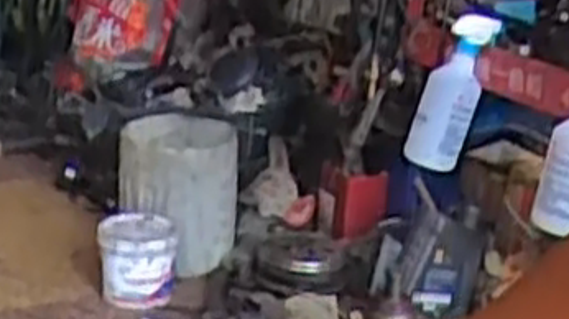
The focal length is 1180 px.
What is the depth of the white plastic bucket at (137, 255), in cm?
174.2
